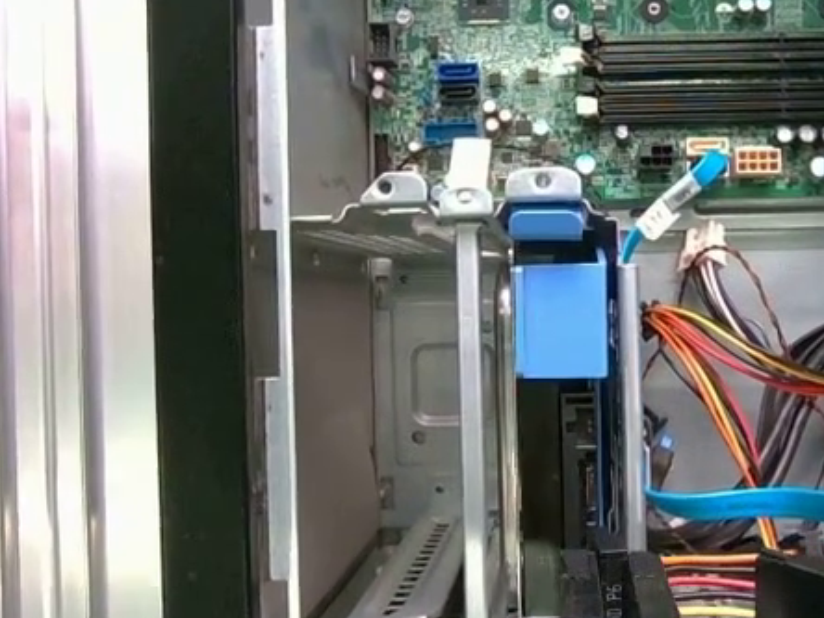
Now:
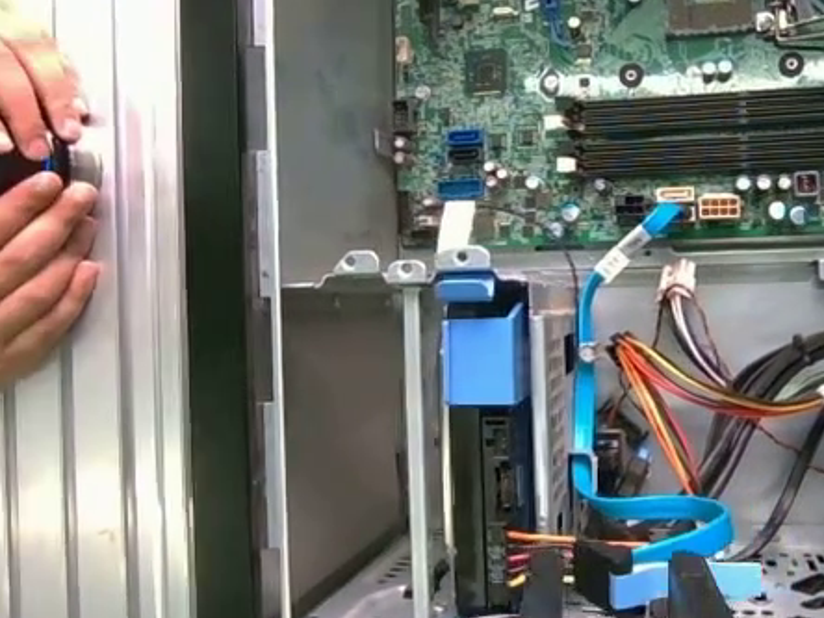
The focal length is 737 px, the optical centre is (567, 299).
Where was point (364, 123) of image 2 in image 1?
[339, 46]
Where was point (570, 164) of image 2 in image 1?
[592, 104]
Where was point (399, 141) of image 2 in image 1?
[379, 73]
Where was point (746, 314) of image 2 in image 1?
[777, 284]
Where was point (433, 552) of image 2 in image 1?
[489, 572]
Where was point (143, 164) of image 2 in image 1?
[31, 94]
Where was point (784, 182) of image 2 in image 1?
out of view
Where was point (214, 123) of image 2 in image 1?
out of view
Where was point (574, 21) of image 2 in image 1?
out of view
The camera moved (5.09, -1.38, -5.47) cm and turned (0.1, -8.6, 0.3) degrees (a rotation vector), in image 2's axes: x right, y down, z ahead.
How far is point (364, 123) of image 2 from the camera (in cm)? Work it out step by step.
Same point in image 1: (339, 46)
Lens distortion: small
Without the rotation = (339, 46) rotated by (-0.1, 8.6, -0.3) degrees = (455, 57)
Disparity in x = 455 − 364 = 91 px
Pixels from centre = 455 − 567 = -112 px
Depth = (focal length × move right − pixels from centre × move ahead) / disparity = (737 × 5.09 − (-112) × (-5.47)) / 91 = (3751.33 − 612.64) / 91 = 3138.69 / 91 = 34.5 cm
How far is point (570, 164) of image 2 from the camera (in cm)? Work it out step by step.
Same point in image 1: (592, 104)
Lens distortion: small
Without the rotation = (592, 104) rotated by (-0.1, 8.6, -0.3) degrees = (703, 102)
Disparity in x = 703 − 570 = 133 px
Pixels from centre = 703 − 567 = 136 px
Depth = (focal length × move right − pixels from centre × move ahead) / disparity = (737 × 5.09 − 136 × (-5.47)) / 133 = (3751.33 − (-743.92)) / 133 = 4495.25 / 133 = 33.8 cm
